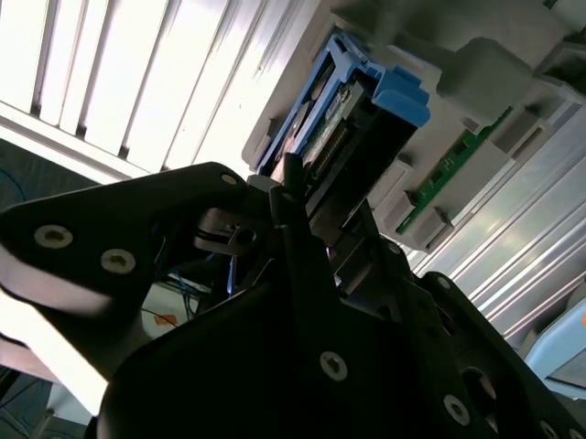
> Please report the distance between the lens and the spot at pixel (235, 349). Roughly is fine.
7 centimeters
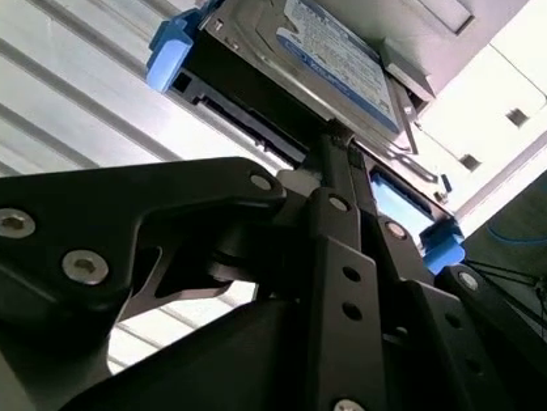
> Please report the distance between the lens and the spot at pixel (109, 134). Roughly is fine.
34 centimeters
